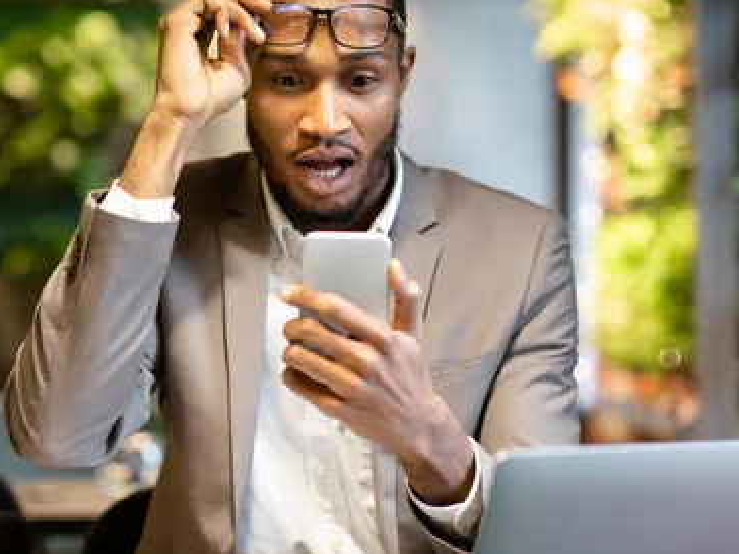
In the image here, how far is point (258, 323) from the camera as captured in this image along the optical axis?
2.49 metres

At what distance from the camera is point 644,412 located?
5.96 metres

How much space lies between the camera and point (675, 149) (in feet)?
18.0

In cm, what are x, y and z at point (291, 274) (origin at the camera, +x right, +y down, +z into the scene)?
(-10, 0, 258)

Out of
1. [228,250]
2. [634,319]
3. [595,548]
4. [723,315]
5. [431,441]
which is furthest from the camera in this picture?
[634,319]

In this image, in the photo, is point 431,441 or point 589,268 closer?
point 431,441

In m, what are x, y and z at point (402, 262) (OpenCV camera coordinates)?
(0.04, -0.02, 2.55)

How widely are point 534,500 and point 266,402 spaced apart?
839 millimetres

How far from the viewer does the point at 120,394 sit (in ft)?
7.84

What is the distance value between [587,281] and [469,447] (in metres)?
5.50

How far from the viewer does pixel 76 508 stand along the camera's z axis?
4.05m

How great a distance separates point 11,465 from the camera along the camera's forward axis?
528 cm

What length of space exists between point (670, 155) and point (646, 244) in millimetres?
271

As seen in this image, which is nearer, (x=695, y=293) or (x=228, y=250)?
(x=228, y=250)

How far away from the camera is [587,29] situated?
5.89 metres

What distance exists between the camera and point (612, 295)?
19.3 ft

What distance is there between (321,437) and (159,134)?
1.45ft

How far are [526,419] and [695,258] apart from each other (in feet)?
8.49

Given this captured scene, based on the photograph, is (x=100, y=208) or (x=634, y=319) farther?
(x=634, y=319)

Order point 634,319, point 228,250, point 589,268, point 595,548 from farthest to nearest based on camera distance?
1. point 589,268
2. point 634,319
3. point 228,250
4. point 595,548

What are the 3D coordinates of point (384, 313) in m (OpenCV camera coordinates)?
(0.02, 0.04, 2.00)

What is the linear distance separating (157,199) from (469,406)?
487 millimetres

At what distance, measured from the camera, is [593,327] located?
6.35m
